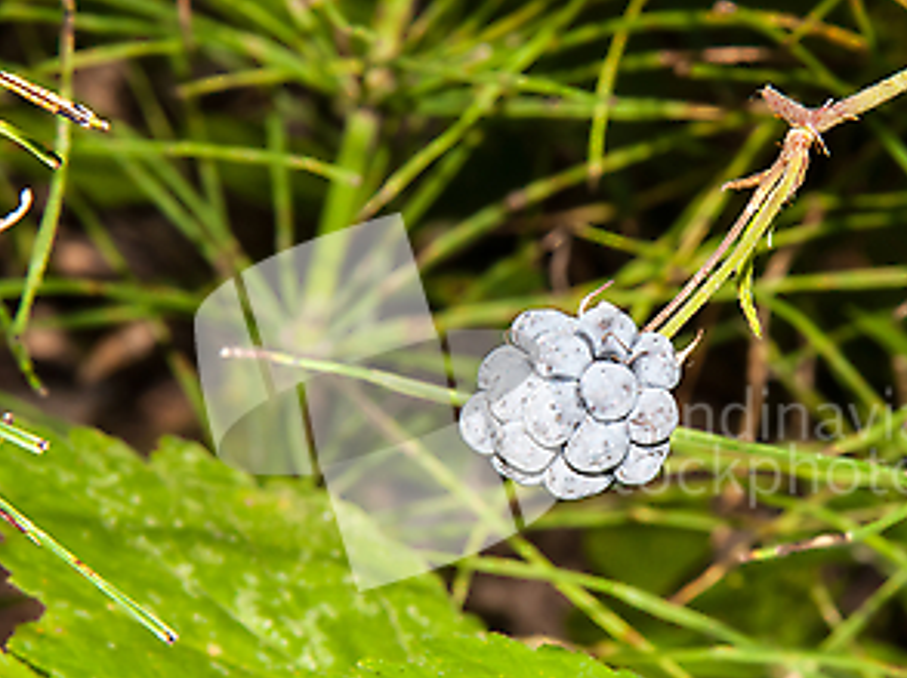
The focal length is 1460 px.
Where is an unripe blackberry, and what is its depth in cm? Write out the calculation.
Location: (575, 402)
Endpoints: (461, 423), (677, 383)
Apparent size = √((677 - 461)² + (423 - 383)²) = 220 px
True size ≈ 1.4 cm
Distance from the camera = focal length · true size / apparent size = 1460 · 1.4 / 220 = 9.3 cm
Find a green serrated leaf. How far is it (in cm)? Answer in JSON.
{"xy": [198, 584], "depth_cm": 12.4}
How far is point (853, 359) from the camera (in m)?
0.18
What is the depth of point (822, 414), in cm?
17.5
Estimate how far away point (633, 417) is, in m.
0.09
